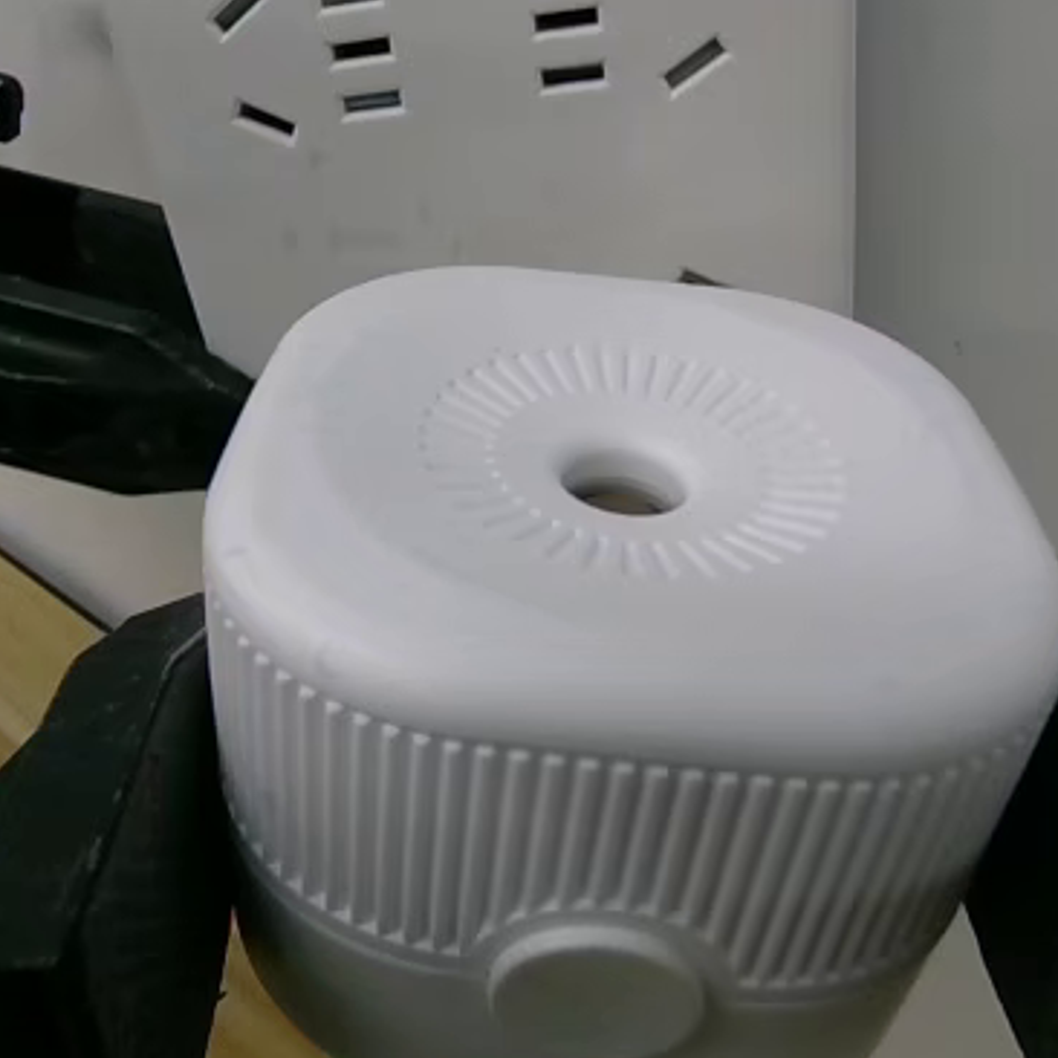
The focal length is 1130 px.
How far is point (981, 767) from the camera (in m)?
0.065
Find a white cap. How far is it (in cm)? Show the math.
Position in the image: (640, 611)
Opposite edges: (214, 659), (1034, 737)
Size in pixels = √((1034 − 214)² + (737 − 659)²) = 824 px
Physical size ≈ 5.0 cm
Distance from the camera = focal length × physical size / size in pixels = 1130 × 5.0 / 824 = 6.9 cm
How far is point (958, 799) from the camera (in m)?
0.066
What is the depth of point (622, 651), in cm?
6.2
